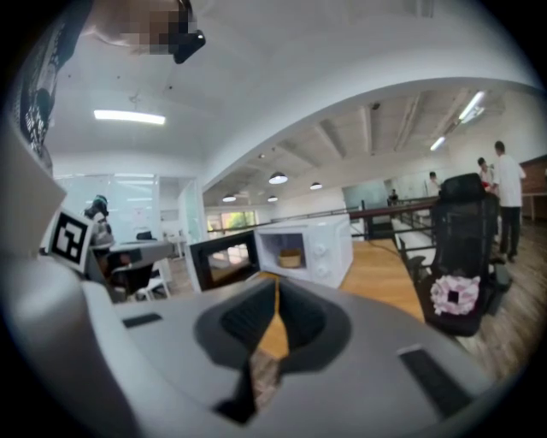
Q1. Give me the range from the camera to the container seen at 291,256. Use metres.
A1. From where the picture was taken, the container seen at 291,256 is about 0.61 metres away.

Q2. Give the range difference of the point at 303,202 relative to the point at 361,252. Use metres.
A2. The difference in camera distance, the point at 303,202 minus the point at 361,252, is 5.31 metres.

Q3. The point at 377,199 vs the point at 306,200: is the first one nearer the camera?
A3. yes

